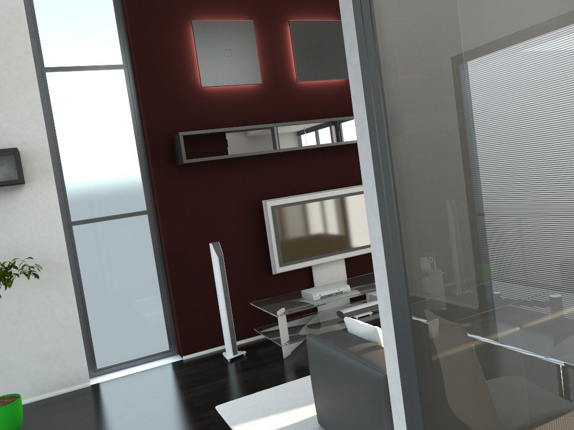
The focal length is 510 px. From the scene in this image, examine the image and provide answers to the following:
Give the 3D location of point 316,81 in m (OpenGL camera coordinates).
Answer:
(0.34, 1.53, -5.86)

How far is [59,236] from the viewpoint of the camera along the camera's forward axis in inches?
188

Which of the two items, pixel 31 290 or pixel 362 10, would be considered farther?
pixel 31 290

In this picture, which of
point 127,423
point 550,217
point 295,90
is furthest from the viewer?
point 295,90

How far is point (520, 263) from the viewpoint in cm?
79

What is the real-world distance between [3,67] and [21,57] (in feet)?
0.59

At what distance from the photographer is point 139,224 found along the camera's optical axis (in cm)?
528

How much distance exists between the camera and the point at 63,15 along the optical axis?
195 inches

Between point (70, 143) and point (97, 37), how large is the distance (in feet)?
3.62

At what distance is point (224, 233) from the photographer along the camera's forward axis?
5.43 meters

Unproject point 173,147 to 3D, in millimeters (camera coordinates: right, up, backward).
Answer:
(-1159, 685, -5195)

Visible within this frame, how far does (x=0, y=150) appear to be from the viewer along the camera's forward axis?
14.1ft

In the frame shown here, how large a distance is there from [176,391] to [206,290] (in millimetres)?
1181

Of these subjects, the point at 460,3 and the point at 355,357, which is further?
the point at 355,357

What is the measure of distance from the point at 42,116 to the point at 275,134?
2.22 m

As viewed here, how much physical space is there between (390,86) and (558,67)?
366 millimetres

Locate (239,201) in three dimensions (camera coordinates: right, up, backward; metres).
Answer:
(-0.51, 0.15, -5.49)

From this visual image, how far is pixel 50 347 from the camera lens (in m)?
4.75

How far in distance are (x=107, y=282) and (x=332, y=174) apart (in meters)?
2.73

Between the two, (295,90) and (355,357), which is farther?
(295,90)

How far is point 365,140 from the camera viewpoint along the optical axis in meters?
1.10

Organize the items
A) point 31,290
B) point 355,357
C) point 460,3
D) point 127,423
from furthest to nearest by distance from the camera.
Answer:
point 31,290 > point 127,423 > point 355,357 > point 460,3

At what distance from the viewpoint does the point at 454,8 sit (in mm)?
822
